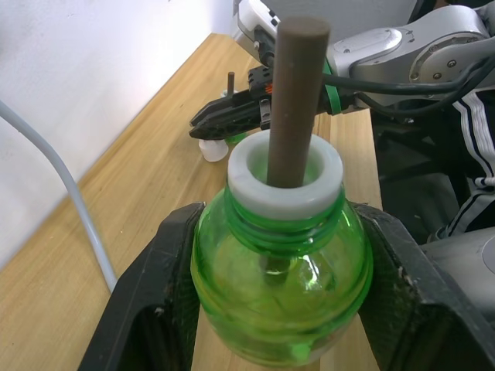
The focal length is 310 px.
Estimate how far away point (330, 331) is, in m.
0.07
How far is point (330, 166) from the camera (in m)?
0.06
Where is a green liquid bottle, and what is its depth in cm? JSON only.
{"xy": [282, 260], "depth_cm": 6.4}
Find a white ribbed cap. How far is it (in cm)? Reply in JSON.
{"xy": [279, 204], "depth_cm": 5.7}
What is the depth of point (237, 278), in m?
0.07
